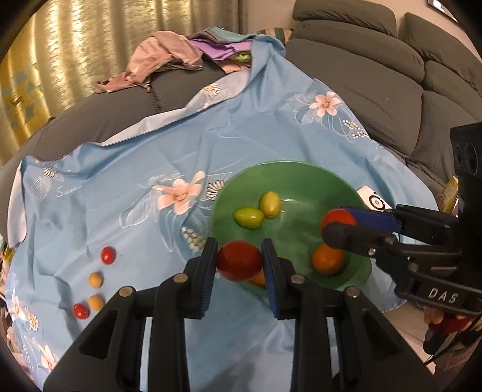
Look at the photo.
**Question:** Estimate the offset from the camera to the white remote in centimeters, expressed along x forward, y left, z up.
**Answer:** 29.8, -26.2, -1.0

